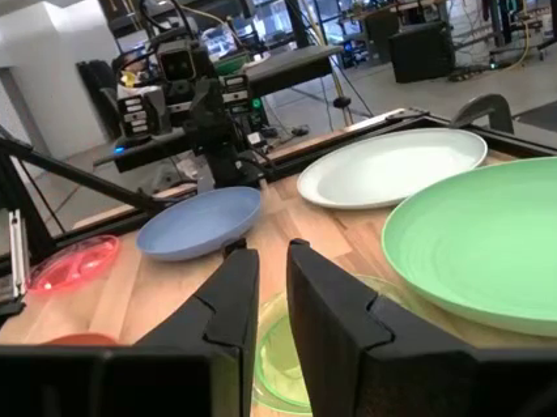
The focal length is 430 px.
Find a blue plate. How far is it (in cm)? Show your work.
Position in the image: (211, 218)
Edge pixels: (137, 246), (259, 205)
Size in the image = √((259 − 137)² + (246 − 205)²) = 129 px
Physical size ≈ 18.6 cm
Depth = focal length × physical size / size in the image = 430 × 18.6 / 129 = 62.0 cm
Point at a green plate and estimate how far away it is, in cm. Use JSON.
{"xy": [519, 242], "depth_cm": 38.3}
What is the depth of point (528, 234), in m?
0.390
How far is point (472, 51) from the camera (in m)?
4.598
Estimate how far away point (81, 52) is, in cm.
539.3
